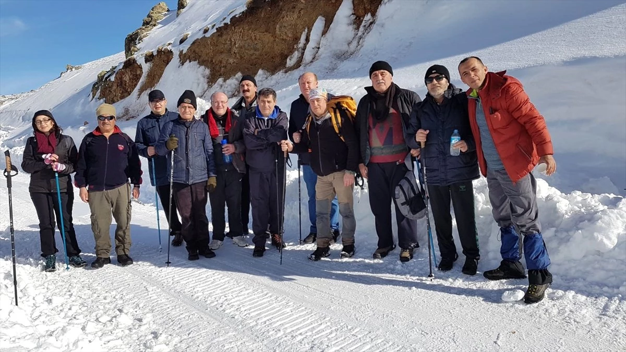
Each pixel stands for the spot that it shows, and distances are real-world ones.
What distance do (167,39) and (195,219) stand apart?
24.6 meters

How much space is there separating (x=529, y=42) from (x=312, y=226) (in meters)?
8.54

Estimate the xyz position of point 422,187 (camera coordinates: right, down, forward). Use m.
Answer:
(1.31, 0.14, 5.05)

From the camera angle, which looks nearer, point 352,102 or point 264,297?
point 264,297

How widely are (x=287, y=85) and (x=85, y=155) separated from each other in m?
12.7

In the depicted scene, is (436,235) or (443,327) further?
(436,235)

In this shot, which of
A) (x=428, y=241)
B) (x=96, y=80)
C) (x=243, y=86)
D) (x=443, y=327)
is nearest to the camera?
(x=443, y=327)

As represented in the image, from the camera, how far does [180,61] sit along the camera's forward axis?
2334 cm

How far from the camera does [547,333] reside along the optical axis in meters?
3.34

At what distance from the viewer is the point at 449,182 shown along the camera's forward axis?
469 cm

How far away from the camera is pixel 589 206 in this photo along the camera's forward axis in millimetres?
4660

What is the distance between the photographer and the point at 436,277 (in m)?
4.66

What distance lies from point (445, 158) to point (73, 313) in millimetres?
4110

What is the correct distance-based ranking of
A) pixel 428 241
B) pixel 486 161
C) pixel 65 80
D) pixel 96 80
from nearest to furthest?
1. pixel 486 161
2. pixel 428 241
3. pixel 96 80
4. pixel 65 80

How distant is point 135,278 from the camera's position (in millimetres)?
5160

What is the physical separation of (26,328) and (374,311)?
9.77 ft

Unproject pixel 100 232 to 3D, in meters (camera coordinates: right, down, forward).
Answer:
(-2.90, 0.77, 5.79)

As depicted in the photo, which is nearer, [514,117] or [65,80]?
[514,117]

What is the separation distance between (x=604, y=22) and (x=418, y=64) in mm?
4782

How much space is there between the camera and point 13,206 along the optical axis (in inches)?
402

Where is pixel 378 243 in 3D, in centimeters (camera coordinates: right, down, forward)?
(86, 88, 552)

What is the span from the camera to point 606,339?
3.21 meters

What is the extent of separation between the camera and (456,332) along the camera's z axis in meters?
3.46
